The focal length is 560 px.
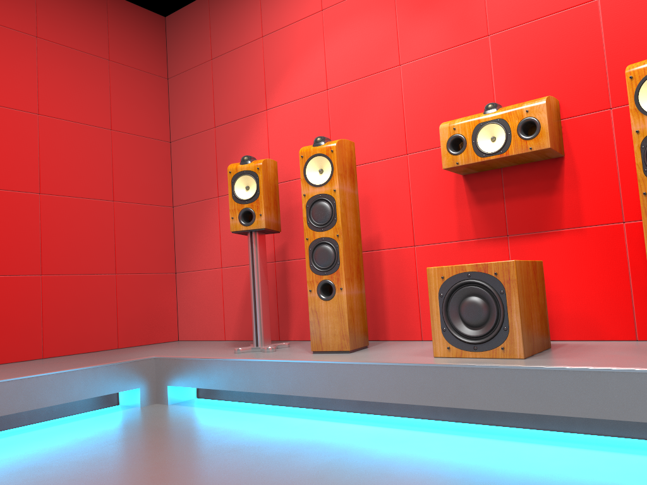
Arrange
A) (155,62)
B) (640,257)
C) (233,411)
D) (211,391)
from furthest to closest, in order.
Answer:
(155,62) → (211,391) → (233,411) → (640,257)

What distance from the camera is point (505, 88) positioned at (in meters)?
2.72

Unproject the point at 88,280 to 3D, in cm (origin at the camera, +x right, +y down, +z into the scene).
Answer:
(-152, 24, 362)

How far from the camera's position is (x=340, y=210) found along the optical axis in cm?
264

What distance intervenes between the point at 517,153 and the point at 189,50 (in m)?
2.73

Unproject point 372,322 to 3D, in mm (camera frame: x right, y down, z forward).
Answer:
(274, 447, 3130)

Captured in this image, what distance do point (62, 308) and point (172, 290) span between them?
33.1 inches

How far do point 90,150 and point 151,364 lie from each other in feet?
5.22

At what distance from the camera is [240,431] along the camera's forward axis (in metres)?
2.26

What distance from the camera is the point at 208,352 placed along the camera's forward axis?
3103mm

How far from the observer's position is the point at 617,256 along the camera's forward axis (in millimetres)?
2398

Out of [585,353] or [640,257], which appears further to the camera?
[640,257]

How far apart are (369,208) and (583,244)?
1.14 metres

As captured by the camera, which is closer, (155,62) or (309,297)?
(309,297)

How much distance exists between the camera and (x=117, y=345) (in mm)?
3748

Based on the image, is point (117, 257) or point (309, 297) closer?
point (309, 297)

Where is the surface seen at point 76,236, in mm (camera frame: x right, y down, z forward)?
(-1583, -39, 3595)

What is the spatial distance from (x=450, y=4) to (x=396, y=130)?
0.69 meters

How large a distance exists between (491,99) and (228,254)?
2.00 m

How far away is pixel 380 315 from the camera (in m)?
3.10

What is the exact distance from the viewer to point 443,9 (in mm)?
2928

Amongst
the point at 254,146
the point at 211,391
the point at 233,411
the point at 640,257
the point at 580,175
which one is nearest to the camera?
the point at 640,257

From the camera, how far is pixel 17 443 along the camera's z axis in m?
2.30
